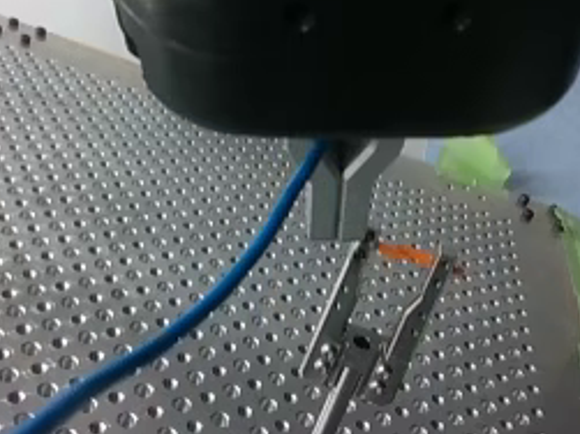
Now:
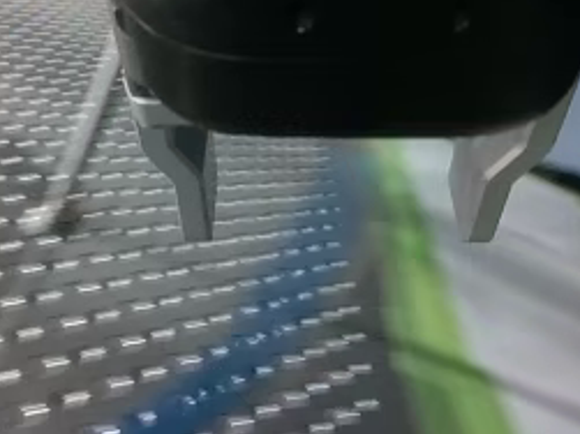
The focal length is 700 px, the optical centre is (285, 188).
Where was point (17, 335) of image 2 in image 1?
out of view
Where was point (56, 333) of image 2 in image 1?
out of view
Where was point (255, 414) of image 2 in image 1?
out of view
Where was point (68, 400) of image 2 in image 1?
out of view
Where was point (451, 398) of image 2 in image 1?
out of view
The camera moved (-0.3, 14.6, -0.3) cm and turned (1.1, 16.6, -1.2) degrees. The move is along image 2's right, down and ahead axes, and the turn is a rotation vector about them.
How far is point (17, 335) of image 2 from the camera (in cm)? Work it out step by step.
Match in image 1: out of view, so can't triangulate
Depth by eye ≈ 21.0 cm
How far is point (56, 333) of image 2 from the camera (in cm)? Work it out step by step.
Match in image 1: out of view, so can't triangulate
Depth by eye ≈ 21.9 cm
